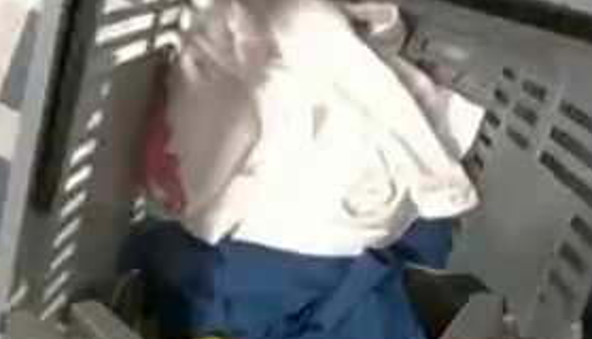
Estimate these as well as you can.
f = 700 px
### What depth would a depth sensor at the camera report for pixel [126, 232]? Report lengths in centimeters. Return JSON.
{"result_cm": 46.8}

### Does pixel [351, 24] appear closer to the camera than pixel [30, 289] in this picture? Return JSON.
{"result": false}

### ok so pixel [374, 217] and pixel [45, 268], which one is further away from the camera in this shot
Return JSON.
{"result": "pixel [374, 217]"}

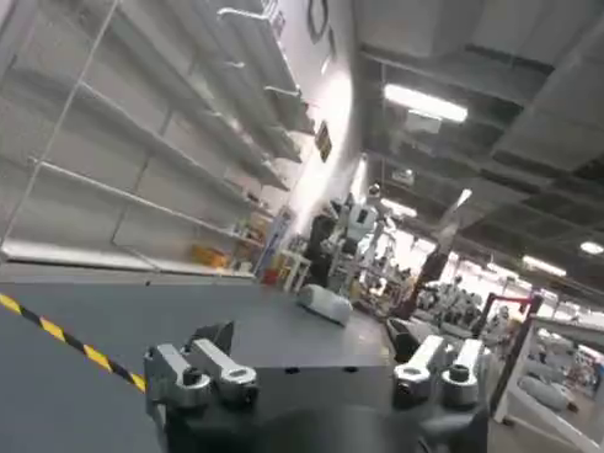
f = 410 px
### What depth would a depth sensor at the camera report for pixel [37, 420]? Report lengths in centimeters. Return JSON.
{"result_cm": 76.0}

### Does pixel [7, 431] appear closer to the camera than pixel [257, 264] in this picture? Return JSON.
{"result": true}

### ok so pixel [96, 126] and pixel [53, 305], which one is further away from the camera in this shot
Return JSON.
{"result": "pixel [96, 126]"}

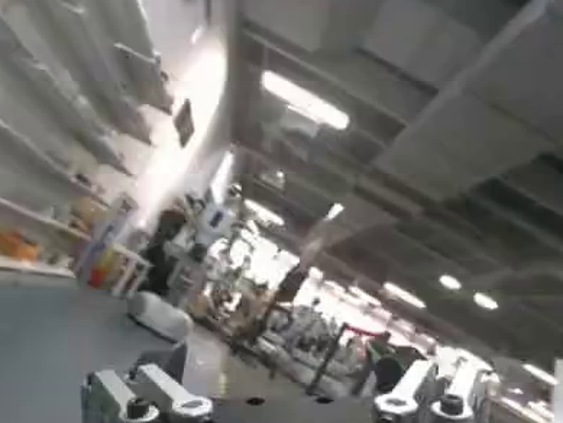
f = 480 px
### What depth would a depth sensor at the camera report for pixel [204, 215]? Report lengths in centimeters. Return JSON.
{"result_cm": 487.7}

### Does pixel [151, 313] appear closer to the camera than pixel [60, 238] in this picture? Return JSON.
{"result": false}

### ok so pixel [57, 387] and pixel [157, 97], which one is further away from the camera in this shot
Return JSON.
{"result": "pixel [157, 97]"}

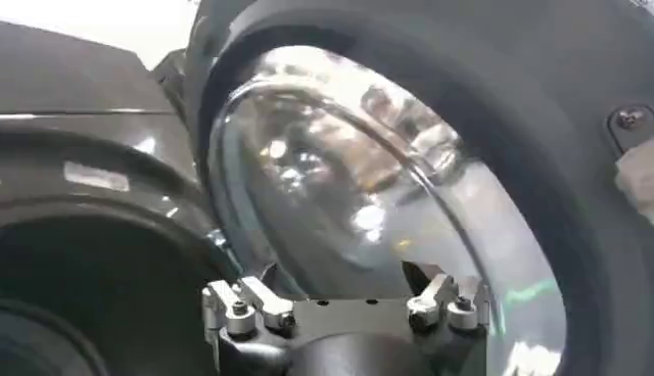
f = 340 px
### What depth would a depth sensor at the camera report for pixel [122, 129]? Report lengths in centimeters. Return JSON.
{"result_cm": 49.0}

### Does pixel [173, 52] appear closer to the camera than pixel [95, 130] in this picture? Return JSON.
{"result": false}

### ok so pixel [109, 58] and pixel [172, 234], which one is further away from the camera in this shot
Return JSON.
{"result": "pixel [109, 58]"}

